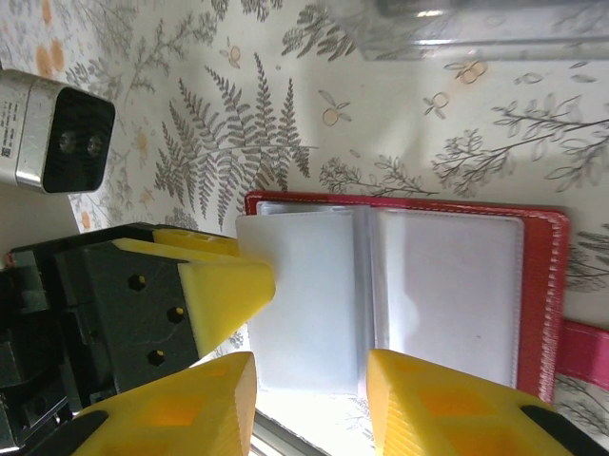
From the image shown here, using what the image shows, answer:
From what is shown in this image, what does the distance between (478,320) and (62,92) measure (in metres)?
0.181

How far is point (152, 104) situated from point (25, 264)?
0.568 feet

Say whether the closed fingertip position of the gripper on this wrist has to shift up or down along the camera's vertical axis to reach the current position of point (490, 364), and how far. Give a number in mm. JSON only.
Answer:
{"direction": "down", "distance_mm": 18}

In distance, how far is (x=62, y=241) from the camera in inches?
5.55

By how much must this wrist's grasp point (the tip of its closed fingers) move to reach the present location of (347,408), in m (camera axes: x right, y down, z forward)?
(0.022, 0.068, 0.119)

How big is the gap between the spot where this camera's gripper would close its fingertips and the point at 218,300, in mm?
55

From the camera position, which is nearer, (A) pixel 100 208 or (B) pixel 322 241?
(B) pixel 322 241

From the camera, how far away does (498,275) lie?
0.444ft

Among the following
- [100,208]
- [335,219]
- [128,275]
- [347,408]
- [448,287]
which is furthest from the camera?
[100,208]

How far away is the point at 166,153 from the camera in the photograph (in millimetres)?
271

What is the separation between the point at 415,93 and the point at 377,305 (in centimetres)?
9.5

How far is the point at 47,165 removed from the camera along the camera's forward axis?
140 mm

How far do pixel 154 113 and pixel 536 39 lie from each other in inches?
9.43

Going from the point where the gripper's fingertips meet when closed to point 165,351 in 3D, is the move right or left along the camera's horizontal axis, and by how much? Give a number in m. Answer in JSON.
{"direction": "left", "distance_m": 0.052}

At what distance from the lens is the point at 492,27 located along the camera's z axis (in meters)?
0.126

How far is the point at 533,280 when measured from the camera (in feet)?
0.421

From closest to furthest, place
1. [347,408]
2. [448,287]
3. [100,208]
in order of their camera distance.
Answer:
1. [448,287]
2. [347,408]
3. [100,208]

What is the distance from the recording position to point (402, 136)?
155 mm

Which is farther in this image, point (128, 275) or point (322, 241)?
point (322, 241)

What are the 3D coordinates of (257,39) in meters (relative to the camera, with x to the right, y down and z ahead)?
(-0.026, -0.098, 0.193)

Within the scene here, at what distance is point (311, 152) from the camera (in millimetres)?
187

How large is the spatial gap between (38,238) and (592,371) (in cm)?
23.4

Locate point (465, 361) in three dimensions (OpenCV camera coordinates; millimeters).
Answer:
(65, 55, 151)

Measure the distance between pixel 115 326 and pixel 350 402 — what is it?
13.7cm

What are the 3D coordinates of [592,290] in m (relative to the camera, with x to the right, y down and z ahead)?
(0.097, 0.021, 0.125)

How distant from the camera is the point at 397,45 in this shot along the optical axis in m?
0.148
